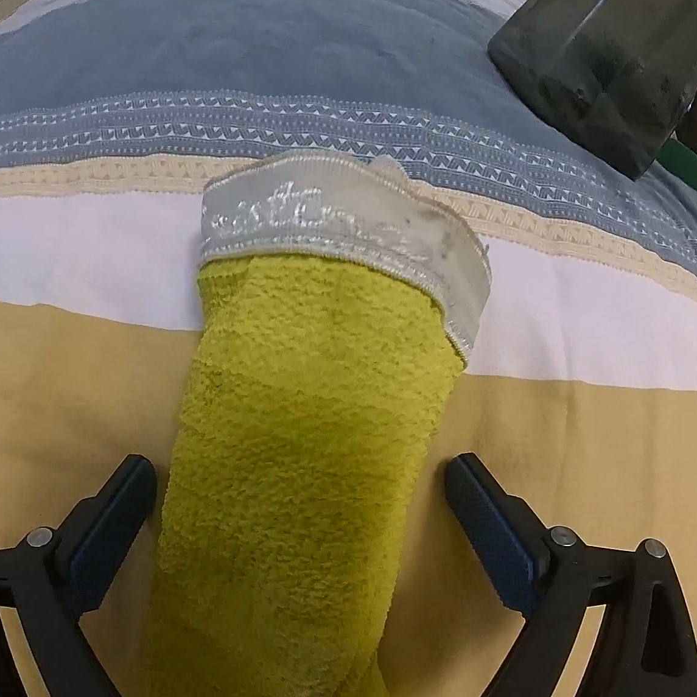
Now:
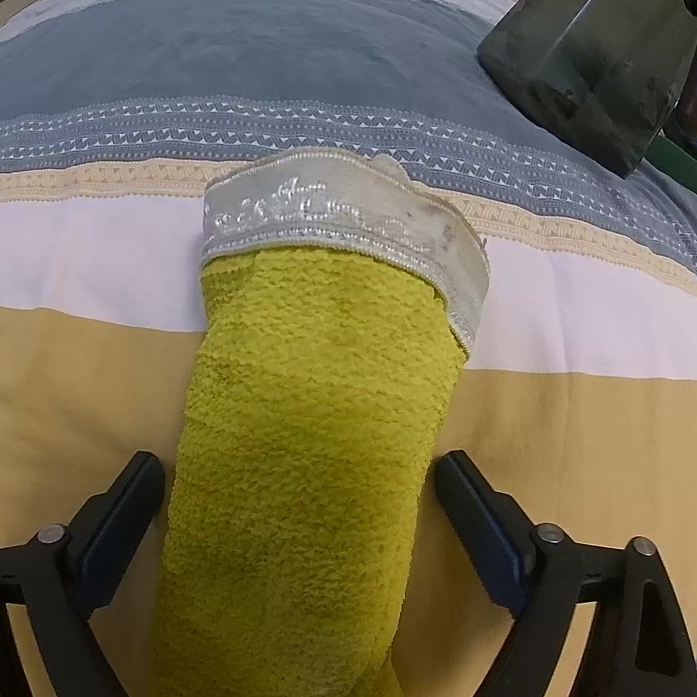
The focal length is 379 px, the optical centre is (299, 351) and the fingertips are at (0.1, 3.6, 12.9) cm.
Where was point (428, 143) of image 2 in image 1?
[434, 142]
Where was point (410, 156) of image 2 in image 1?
[415, 154]
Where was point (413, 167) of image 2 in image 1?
[417, 165]
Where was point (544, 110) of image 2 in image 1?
[555, 109]
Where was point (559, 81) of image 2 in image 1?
[571, 79]
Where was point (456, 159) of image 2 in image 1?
[462, 158]
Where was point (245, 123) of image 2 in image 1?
[248, 118]
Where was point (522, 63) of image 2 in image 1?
[534, 59]
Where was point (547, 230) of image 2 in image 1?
[553, 234]
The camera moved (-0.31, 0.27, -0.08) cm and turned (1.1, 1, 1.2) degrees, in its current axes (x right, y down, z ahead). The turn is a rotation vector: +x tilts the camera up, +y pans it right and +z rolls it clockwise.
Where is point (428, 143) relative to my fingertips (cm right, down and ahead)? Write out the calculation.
Same point in image 1: (434, 142)
Lens distortion: too large to triangulate
Depth by eye ≈ 15.3 cm
Right of the camera ≈ 6.2 cm
Down from the camera ≈ -9.9 cm
From the fingertips = (right, down, depth) − fingertips = (6.2, -9.9, 15.3) − (0.1, 3.6, 12.9) = (6.1, -13.5, 2.4) cm
If I closed now, would that point be between the fingertips? no
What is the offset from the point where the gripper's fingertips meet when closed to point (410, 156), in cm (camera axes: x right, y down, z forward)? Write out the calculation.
Same point in image 1: (415, 154)
Lens distortion: too large to triangulate
Depth by eye ≈ 14.8 cm
Right of the camera ≈ 5.0 cm
Down from the camera ≈ -8.8 cm
From the fingertips = (right, down, depth) − fingertips = (5.0, -8.8, 14.8) − (0.1, 3.6, 12.9) = (4.9, -12.4, 1.9) cm
If I closed now, would that point be between the fingertips? no
